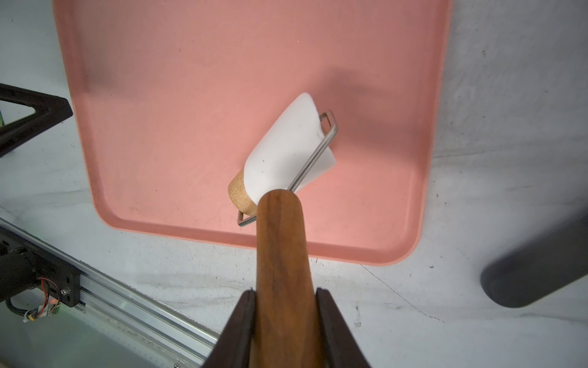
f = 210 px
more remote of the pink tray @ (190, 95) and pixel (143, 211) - Pixel (143, 211).
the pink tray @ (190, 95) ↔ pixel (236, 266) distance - 19 cm.
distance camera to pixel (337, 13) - 17 cm.
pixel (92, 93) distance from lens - 25 cm.
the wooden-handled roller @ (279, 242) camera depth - 9 cm.
